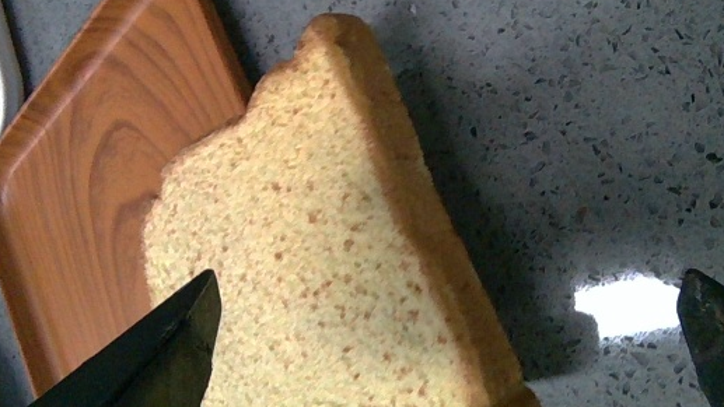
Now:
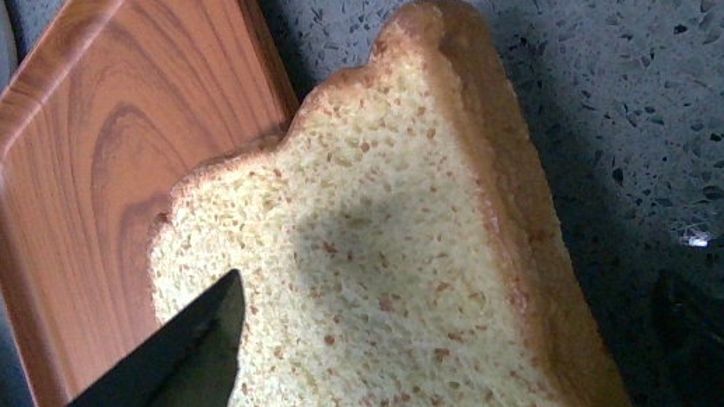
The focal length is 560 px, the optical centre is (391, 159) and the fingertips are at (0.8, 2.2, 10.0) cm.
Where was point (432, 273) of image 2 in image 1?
[339, 188]
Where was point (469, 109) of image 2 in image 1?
[355, 78]
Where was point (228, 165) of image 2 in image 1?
[205, 142]
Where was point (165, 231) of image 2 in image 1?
[156, 206]
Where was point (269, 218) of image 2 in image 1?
[234, 175]
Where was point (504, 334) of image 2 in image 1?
[382, 218]
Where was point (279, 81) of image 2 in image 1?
[243, 90]
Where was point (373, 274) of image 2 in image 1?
[304, 199]
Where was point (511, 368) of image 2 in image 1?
[388, 241]
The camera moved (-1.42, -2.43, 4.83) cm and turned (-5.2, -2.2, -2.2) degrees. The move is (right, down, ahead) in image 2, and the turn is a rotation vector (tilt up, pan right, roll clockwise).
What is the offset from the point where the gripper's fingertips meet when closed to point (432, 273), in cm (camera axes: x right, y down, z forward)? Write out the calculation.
In image 1: (339, 188)
Lens distortion: small
With the camera's turn undone = (339, 188) rotated by (5.2, 2.2, 2.2) degrees = (361, 136)
Disparity in y = 136 - 273 = -137 px
Pixels from centre = 136 - 159 = -23 px
Depth = (focal length * move down - pixels from centre * move ahead) / disparity = (560 * (-2.43) - (-23) * 4.83) / (-137) = (-1360.8 - (-111.09)) / (-137) = -1249.71 / (-137) = 9.1 cm
Right of the camera = (x - centre x) * depth / focal length = (432 - 391) * 9.1 / 560 = 0.7 cm
Down from the camera = (y - centre y) * depth / focal length = (273 - 159) * 9.1 / 560 = 1.9 cm
From the fingertips = (right, down, depth) - fingertips = (0.7, 1.9, 9.1) - (0.8, 2.2, 10.0) = (-0.1, -0.3, -0.9) cm
Between the fingers? yes
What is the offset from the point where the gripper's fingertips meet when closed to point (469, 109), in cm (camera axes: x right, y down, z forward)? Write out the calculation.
In image 1: (355, 78)
Lens distortion: small
With the camera's turn undone = (355, 78) rotated by (5.2, 2.2, 2.2) degrees = (380, 25)
Disparity in x = 380 - 469 = -89 px
Pixels from centre = 380 - 391 = -11 px
Depth = (focal length * move right - pixels from centre * move ahead) / disparity = (560 * (-1.42) - (-11) * 4.83) / (-89) = (-795.2 - (-53.13)) / (-89) = -742.07 / (-89) = 8.3 cm
Right of the camera = (x - centre x) * depth / focal length = (469 - 391) * 8.3 / 560 = 1.2 cm
Down from the camera = (y - centre y) * depth / focal length = (109 - 159) * 8.3 / 560 = -0.7 cm
From the fingertips = (right, down, depth) - fingertips = (1.2, -0.7, 8.3) - (0.8, 2.2, 10.0) = (0.4, -2.9, -1.7) cm
Between the fingers? no
